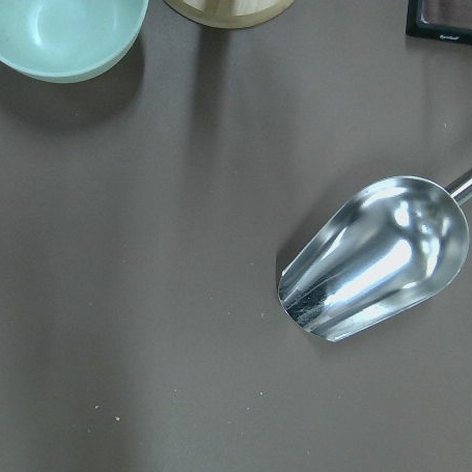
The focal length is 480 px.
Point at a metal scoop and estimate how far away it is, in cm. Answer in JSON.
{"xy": [392, 248], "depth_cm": 37.2}
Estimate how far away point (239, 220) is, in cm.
39.5
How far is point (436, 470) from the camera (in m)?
0.392
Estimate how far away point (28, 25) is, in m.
0.383
